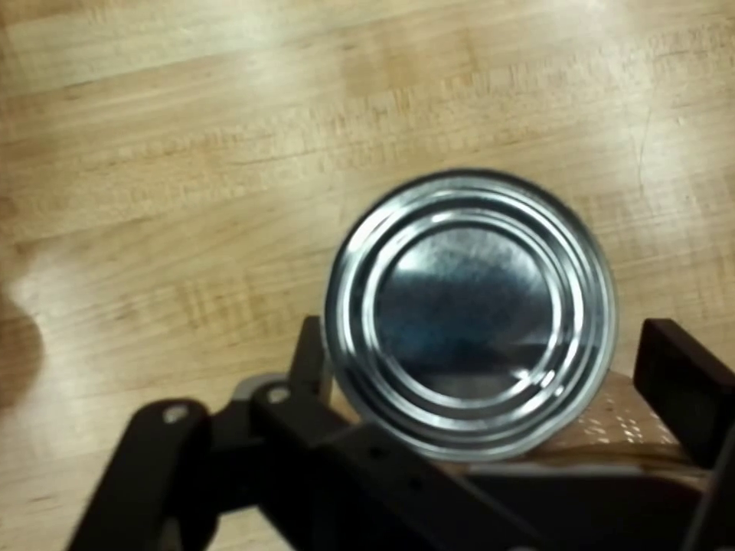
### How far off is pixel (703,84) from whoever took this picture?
roughly 0.204 meters

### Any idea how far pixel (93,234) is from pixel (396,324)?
roughly 0.133 meters

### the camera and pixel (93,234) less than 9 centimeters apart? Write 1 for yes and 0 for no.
0

